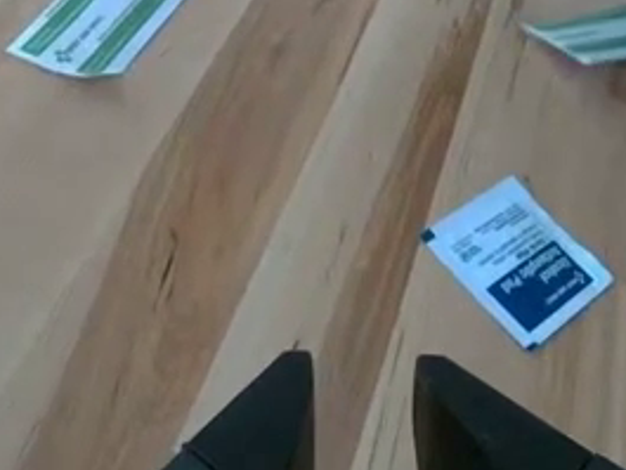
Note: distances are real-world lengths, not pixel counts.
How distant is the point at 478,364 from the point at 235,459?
6.46 inches

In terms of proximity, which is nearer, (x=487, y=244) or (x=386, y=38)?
(x=487, y=244)

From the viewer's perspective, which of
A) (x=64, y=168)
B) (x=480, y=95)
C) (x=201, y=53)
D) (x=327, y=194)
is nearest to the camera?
(x=64, y=168)

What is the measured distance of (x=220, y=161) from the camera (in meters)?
0.244

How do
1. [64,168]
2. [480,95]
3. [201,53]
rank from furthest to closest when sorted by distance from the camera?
[480,95], [201,53], [64,168]

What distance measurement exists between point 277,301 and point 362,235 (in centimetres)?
3.8

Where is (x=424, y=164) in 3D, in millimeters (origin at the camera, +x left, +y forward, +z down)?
(-38, 266, -24)

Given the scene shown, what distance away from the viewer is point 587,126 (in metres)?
0.300

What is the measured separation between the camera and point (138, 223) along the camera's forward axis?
223mm

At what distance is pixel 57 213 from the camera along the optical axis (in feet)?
0.715

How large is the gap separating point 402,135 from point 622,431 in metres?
0.120

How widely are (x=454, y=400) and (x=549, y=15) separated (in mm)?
287

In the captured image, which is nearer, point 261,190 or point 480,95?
point 261,190

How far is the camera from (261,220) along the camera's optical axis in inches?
9.23

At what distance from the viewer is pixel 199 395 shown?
19.8 centimetres

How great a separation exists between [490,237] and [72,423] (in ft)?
0.471

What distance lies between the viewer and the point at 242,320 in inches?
8.40

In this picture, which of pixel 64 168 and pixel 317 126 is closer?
pixel 64 168

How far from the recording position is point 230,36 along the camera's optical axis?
0.278 meters

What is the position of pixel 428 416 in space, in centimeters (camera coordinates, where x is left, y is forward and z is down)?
(-1.4, 9.5, 2.3)

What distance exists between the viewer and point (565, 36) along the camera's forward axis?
1.084 feet

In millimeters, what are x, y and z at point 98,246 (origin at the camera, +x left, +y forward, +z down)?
(61, 215, 3)

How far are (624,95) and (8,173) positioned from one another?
24.0 centimetres
